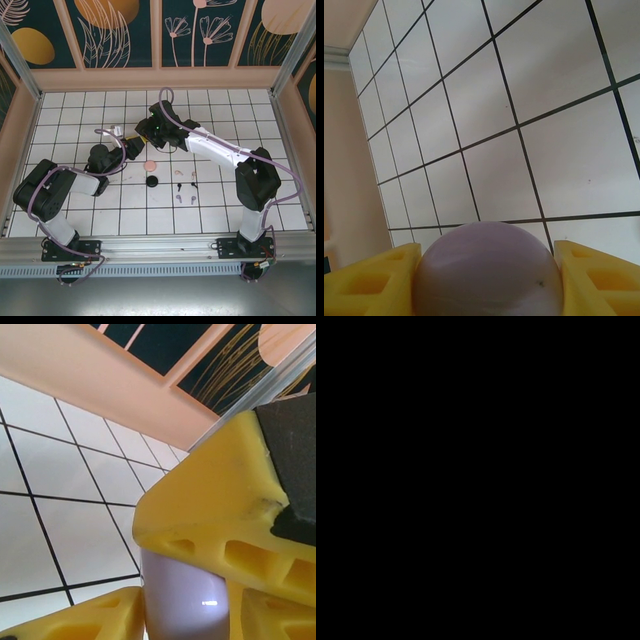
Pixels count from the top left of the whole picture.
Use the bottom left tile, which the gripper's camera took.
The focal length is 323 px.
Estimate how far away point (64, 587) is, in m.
0.270
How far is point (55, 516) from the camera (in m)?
0.317
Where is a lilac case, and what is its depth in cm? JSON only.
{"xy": [183, 611], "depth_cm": 7.1}
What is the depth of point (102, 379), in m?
0.537
